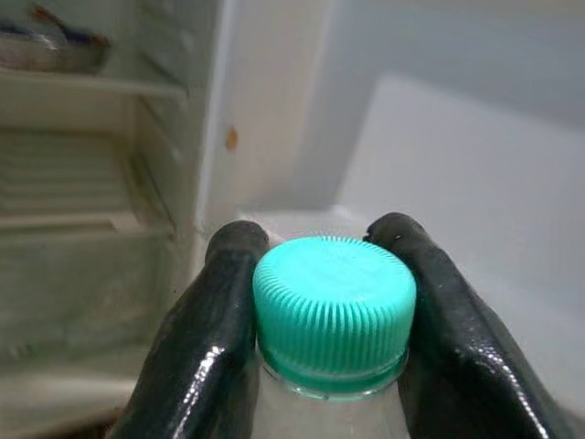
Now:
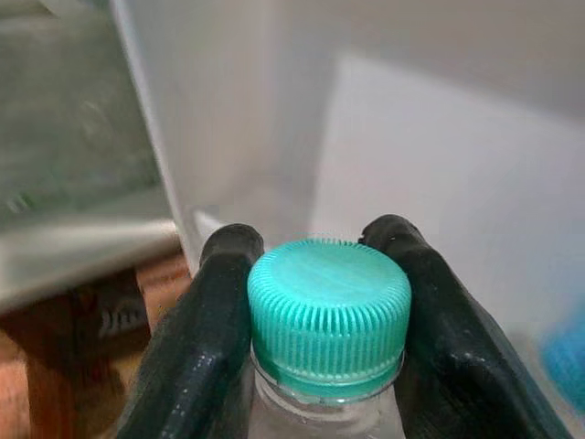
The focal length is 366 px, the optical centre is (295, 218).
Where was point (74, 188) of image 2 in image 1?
[74, 340]
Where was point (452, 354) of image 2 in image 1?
on the gripper
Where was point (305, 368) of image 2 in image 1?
moved
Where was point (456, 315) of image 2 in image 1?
on the gripper
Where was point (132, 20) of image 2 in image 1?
hidden
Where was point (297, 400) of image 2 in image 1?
moved
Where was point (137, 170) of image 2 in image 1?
[132, 328]
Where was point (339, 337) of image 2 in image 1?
moved
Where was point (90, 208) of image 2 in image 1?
[83, 360]
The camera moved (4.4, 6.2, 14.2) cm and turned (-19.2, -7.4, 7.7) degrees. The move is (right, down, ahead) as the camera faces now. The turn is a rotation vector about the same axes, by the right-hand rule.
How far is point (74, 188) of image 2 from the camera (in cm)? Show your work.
In image 1: (74, 340)
Lens distortion: small
Corrected for the turn = (74, 340) rotated by (19.2, 7.4, -7.7) degrees = (153, 232)
Disparity in x = 153 - 74 = 79 px
Pixels from centre = 153 - 295 = -142 px
Depth = (focal length · move right - pixels from centre · move ahead) / disparity = (366 · 4.4 - (-142) · 14.2) / 79 = (1610.4 - (-2016.4)) / 79 = 3626.8 / 79 = 45.9 cm
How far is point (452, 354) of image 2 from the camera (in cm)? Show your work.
In image 1: it moves with the camera, so can't triangulate
Depth ≈ 5.7 cm
